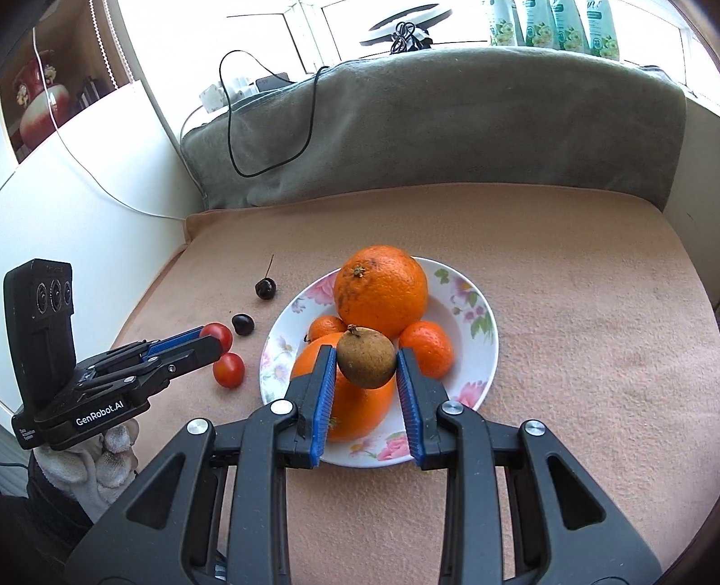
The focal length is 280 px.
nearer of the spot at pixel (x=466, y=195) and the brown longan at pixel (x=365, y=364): the brown longan at pixel (x=365, y=364)
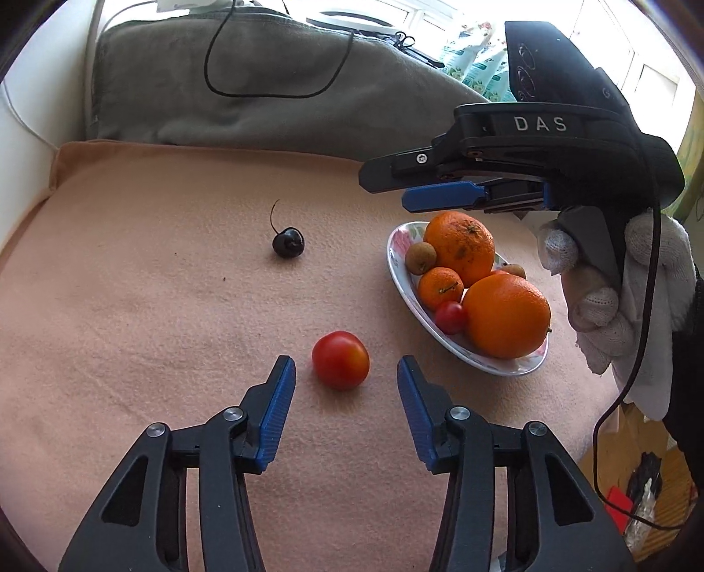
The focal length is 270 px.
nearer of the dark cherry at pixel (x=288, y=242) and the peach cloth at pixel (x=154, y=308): the peach cloth
